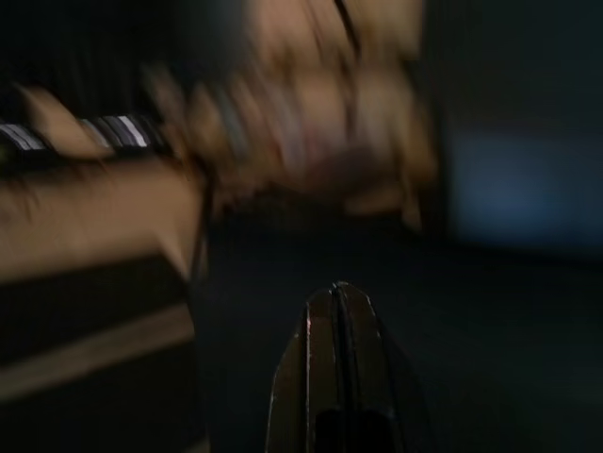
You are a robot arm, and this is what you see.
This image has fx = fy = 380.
Operator: Depth estimate for the spot at (317, 375), please. Use a full sentence.
Robot: The spot at (317, 375) sits 77 millimetres from the camera.
Operator: Give me the range from the camera to the spot at (355, 158). Use a full sentence.
Robot: Measured from the camera, the spot at (355, 158) is 845 millimetres away.
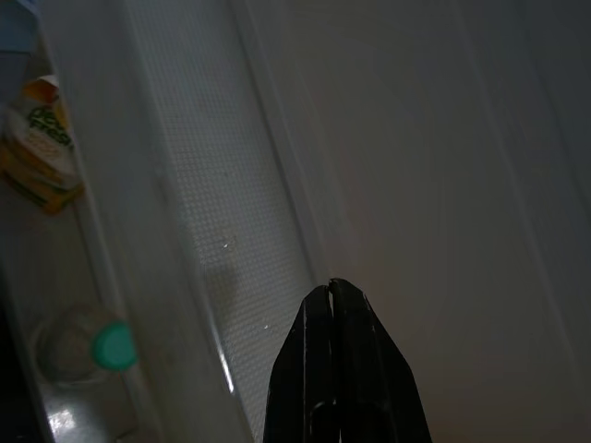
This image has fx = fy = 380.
Operator: Depth estimate for the spot at (341, 317), please. Use a full sentence.
Robot: The spot at (341, 317) sits 84 millimetres from the camera.
Operator: Give me the range from the camera to the spot at (390, 377). Use a full sentence.
Robot: Measured from the camera, the spot at (390, 377) is 70 millimetres away.
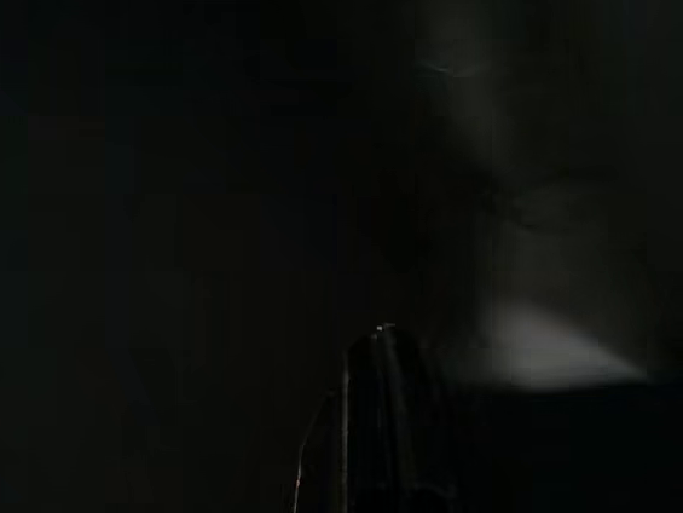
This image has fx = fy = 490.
Operator: Depth estimate for the spot at (406, 486), please. Use a full sentence.
Robot: The spot at (406, 486) sits 70 millimetres from the camera.
Operator: Give me the range from the camera to the spot at (420, 395). Use a full sentence.
Robot: Measured from the camera, the spot at (420, 395) is 86 millimetres away.
